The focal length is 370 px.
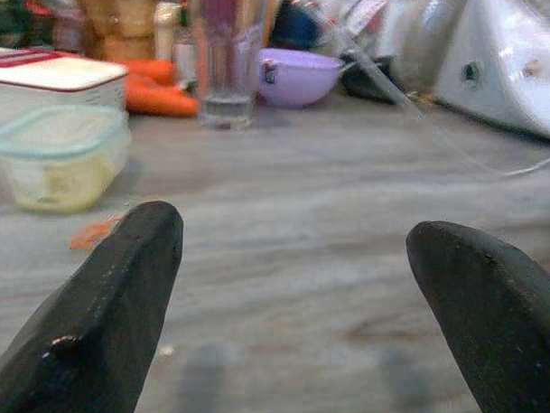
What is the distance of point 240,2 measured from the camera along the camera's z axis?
0.319 m

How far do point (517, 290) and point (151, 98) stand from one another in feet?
1.352

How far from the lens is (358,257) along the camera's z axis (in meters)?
0.218

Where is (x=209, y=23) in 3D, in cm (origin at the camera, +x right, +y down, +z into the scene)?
(-6.1, -16.9, 33.5)

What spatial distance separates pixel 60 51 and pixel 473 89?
0.595m

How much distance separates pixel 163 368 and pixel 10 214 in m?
0.156

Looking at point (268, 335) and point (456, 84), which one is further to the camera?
point (456, 84)

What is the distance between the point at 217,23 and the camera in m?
0.333

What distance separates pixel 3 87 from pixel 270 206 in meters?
0.230

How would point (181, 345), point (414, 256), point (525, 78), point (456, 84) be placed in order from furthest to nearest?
point (456, 84), point (525, 78), point (181, 345), point (414, 256)

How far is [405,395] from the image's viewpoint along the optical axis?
14.2 centimetres

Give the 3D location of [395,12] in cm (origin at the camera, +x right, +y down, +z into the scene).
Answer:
(19.7, -31.9, 59.2)

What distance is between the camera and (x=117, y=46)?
515 mm

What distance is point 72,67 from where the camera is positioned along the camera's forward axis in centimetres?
32.9

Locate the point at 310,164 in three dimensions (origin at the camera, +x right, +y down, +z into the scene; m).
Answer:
(0.033, -0.040, 0.340)

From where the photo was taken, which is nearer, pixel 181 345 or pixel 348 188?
pixel 181 345

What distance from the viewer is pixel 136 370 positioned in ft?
0.229

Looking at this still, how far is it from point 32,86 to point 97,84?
46mm

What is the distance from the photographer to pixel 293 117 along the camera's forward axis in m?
0.474

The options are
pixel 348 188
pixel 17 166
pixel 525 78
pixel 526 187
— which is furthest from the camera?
pixel 525 78

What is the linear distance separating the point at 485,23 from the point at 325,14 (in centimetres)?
24.6

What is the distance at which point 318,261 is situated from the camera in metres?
0.210

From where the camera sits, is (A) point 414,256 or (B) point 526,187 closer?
(A) point 414,256
